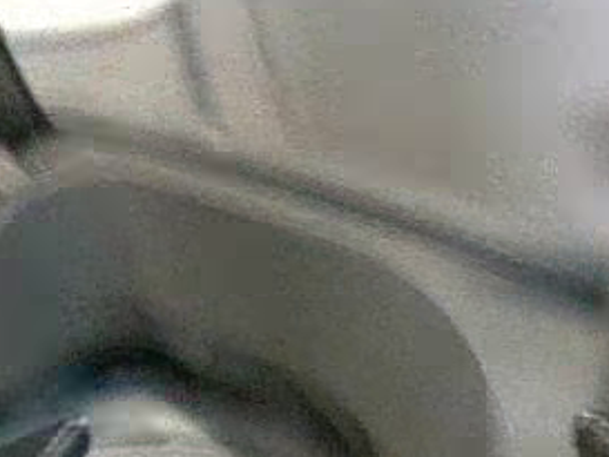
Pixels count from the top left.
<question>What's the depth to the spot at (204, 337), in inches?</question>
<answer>13.7 inches</answer>
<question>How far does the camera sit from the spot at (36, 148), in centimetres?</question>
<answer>36.7 centimetres</answer>
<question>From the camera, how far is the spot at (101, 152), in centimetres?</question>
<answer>35.7 centimetres</answer>
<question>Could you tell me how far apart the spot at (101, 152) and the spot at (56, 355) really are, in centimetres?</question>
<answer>8.6 centimetres</answer>
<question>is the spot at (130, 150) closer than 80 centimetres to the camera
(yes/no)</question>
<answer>yes</answer>
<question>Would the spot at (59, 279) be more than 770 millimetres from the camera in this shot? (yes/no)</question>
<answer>no</answer>
